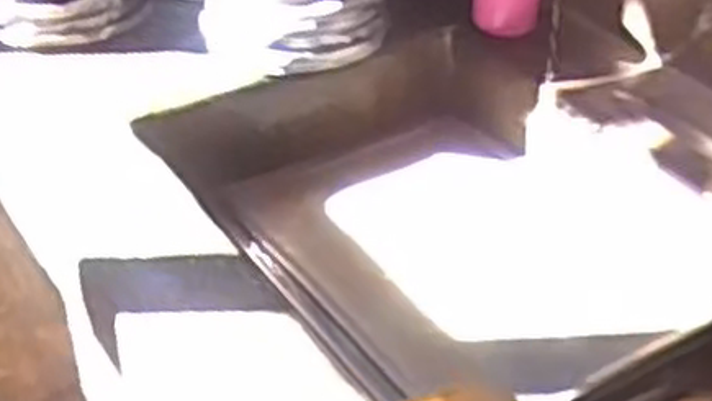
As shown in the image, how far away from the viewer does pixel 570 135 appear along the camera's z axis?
125.9 cm

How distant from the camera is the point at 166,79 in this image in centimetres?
124.7

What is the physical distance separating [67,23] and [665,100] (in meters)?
0.681

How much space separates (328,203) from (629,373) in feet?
1.420

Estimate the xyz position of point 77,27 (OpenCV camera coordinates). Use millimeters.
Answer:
(-322, -200, 1314)

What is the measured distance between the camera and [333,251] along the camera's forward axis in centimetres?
121.8

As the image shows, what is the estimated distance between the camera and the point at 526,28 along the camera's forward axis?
4.444ft

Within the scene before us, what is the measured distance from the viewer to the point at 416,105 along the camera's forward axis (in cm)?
137.5

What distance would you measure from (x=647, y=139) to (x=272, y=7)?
0.421 m

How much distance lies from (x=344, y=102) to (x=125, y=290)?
0.426 metres

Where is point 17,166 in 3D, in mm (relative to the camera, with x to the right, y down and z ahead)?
(-366, -37, 1216)

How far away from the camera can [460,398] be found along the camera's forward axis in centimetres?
79.8

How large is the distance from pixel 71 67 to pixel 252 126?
21.0cm

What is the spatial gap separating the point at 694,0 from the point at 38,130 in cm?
72.6

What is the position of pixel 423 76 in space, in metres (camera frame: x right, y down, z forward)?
(0.079, -0.148, 1.373)

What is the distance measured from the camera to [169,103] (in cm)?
122.8

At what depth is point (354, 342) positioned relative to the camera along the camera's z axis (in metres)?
1.067

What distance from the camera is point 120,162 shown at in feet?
3.818
